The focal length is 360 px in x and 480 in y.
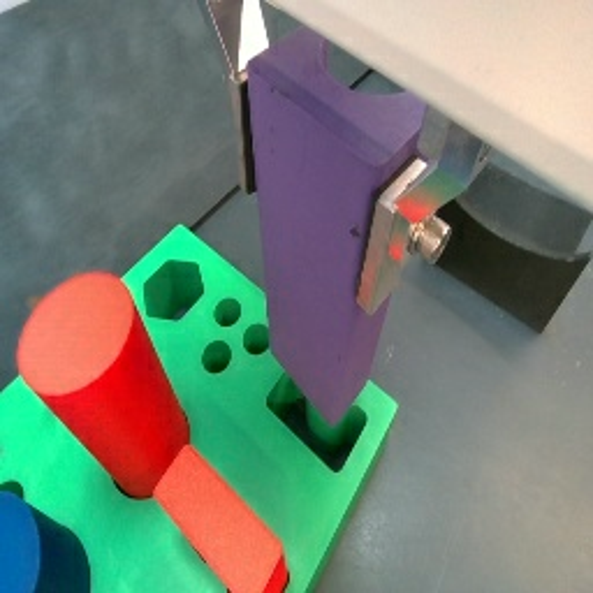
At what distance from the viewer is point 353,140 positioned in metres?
0.11

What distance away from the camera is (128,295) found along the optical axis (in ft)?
0.55

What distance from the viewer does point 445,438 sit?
0.933 feet

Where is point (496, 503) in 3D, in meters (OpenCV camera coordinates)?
(0.150, 0.111, 0.259)

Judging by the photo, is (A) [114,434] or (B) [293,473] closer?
(A) [114,434]

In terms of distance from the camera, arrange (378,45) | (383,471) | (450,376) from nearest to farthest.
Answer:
(378,45), (383,471), (450,376)

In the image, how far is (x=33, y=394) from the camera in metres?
0.26

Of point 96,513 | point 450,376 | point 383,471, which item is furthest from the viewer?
point 450,376

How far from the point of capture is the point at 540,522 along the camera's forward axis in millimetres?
252

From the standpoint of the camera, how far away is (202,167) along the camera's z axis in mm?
410

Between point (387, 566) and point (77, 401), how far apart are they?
20.9cm

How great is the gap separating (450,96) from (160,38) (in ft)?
1.34

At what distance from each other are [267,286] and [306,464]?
0.09m

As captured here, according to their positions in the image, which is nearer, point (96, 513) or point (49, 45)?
point (96, 513)

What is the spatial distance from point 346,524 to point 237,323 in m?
0.14

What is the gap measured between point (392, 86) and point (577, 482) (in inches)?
17.55

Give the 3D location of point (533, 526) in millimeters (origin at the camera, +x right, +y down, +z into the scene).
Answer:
(171, 120, 251)

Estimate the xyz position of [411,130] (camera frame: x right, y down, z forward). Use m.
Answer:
(0.037, -0.039, 0.111)

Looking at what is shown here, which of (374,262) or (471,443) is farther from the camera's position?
(471,443)

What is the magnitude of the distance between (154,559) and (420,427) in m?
0.20

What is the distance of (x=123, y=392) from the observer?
162 mm

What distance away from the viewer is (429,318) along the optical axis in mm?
340

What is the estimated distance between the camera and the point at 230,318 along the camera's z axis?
311 mm
